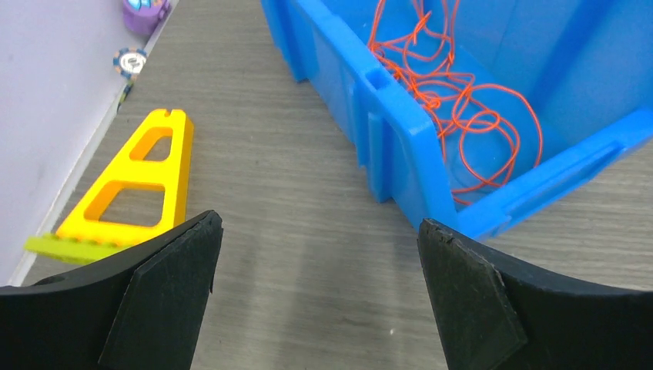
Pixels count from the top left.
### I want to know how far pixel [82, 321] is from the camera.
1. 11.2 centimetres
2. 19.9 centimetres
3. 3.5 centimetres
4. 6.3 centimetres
4.

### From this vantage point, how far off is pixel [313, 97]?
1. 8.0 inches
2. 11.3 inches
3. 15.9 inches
2.

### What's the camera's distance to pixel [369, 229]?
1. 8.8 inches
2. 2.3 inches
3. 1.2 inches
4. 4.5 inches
1.

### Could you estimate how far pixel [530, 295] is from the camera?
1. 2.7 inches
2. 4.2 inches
1.

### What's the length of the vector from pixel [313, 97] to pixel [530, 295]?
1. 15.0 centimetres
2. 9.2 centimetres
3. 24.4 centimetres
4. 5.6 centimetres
3.

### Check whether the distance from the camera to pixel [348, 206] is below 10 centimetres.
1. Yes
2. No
2.

